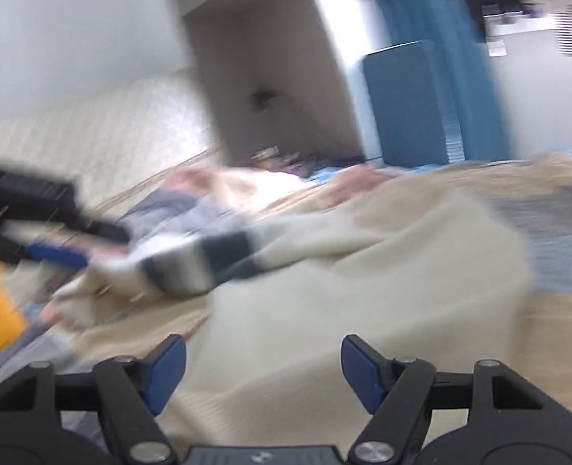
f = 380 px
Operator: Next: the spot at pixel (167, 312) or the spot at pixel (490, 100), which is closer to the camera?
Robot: spot at pixel (167, 312)
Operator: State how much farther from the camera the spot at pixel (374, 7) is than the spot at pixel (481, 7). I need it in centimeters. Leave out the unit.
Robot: 82.4
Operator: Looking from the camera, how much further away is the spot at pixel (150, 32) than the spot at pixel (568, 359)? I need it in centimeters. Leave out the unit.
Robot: 110.2
